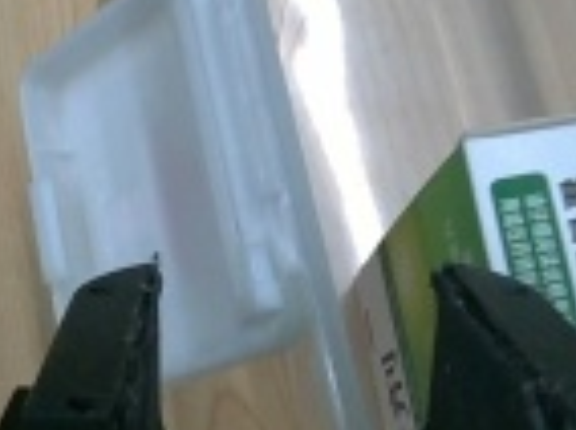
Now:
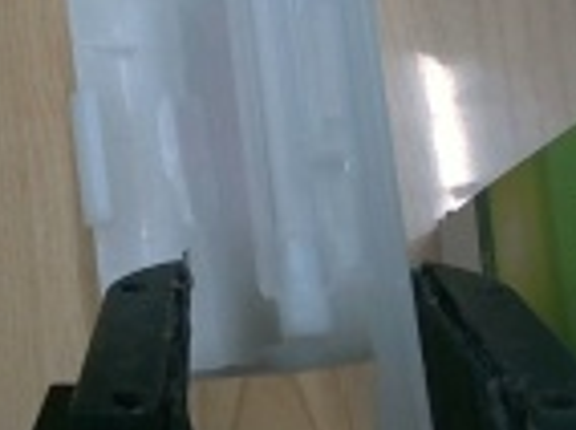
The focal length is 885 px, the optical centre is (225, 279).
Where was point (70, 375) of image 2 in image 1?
hidden
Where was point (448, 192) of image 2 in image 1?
[359, 255]
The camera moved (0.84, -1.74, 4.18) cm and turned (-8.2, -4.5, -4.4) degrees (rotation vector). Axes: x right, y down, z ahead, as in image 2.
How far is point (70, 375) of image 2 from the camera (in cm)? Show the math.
Match in image 1: hidden, so can't triangulate
Depth by eye ≈ 17.8 cm
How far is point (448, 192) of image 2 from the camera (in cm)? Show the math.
Match in image 1: (359, 255)
Lens distortion: small
With the camera's turn undone = (359, 255) rotated by (8.2, 4.5, 4.4) degrees = (440, 139)
Shift in y = 139 − 192 = -53 px
Pixels from centre = 139 − 279 = -140 px
Depth = (focal length × move down − pixels from centre × move ahead) / shift = (885 × (-1.74) − (-140) × 4.18) / (-53) = (-1539.9 − (-585.2)) / (-53) = -954.7 / (-53) = 18.0 cm
